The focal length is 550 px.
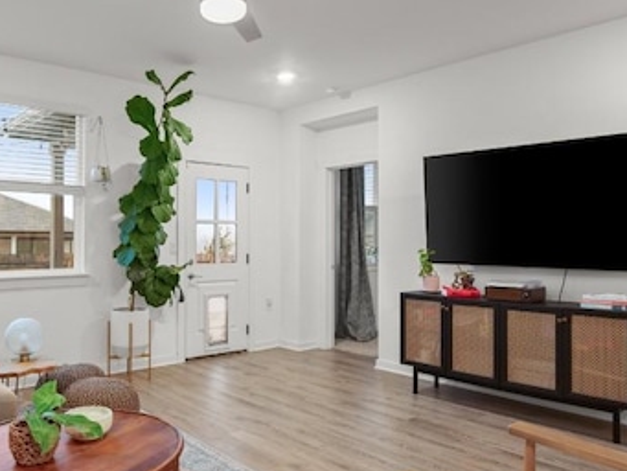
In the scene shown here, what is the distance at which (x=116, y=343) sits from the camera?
4.73 meters

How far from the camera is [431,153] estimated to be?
17.0 feet

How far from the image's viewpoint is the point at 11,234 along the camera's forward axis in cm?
432

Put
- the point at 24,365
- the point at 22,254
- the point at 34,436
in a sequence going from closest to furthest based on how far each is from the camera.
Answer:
the point at 34,436
the point at 24,365
the point at 22,254

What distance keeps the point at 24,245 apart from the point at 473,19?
155 inches

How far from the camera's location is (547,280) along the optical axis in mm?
4517

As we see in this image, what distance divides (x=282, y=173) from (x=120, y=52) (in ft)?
8.86

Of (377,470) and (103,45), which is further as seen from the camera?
(103,45)

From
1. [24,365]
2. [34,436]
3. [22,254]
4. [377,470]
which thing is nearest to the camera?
[34,436]

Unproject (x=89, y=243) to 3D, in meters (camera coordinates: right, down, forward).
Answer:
(-2.06, 0.08, 4.73)

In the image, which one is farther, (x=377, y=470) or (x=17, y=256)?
(x=17, y=256)

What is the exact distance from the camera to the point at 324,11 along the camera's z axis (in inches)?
148

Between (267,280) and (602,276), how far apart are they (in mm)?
3314

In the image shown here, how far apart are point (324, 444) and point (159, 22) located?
3.03 meters

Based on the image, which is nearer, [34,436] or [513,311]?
[34,436]

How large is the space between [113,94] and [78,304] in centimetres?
199

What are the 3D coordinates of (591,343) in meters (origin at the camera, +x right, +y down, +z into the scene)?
(1.72, 0.68, 3.88)

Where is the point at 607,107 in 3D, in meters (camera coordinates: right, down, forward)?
(2.01, -0.90, 4.28)

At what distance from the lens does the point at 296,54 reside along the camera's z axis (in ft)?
14.9

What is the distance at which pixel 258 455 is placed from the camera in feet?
10.5

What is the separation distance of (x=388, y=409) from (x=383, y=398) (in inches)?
11.1

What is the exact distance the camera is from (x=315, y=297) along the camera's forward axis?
6.44m

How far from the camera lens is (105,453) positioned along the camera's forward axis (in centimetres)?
206
